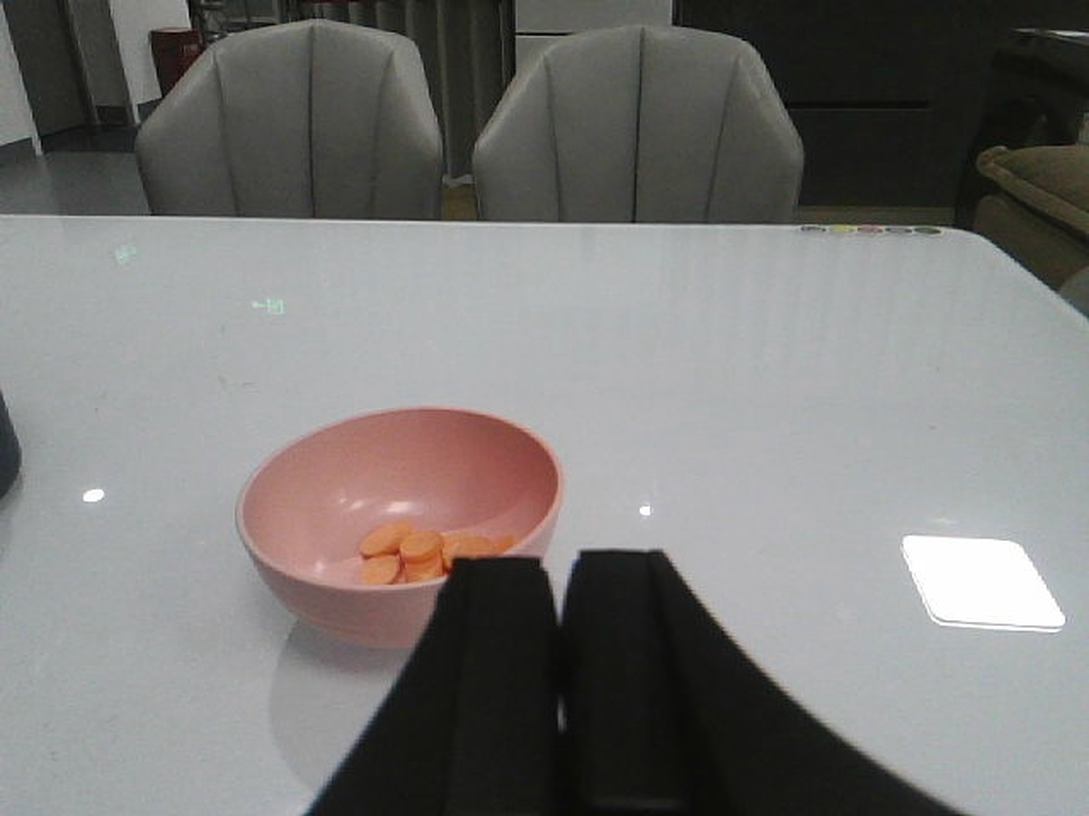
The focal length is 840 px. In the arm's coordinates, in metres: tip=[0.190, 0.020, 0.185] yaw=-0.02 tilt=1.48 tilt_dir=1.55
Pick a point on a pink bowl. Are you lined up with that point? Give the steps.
Pink bowl: pixel (444, 468)
Spot straight below the gripper: (561, 618)
Offset right in the image ≈ -0.059 m
Offset up in the image ≈ 0.272 m
Image right, in the arm's axes = (cos(yaw), sin(yaw)) = (cos(-0.02), sin(-0.02)) = (1.000, -0.020)
Image up, in the arm's axes = (-sin(yaw), cos(yaw)) = (0.020, 1.000)
Move = offset right × image right + offset up × image up = -0.059 × (1.000, -0.020) + 0.272 × (0.020, 1.000) = (-0.054, 0.273) m
Goal = tip + move = (0.190, 0.020) + (-0.054, 0.273) = (0.136, 0.293) m
Distance to move = √((-0.054)² + 0.273²) = 0.278 m
Lined up (within 0.02 m)? 0.278 ≥ 0.02, so no
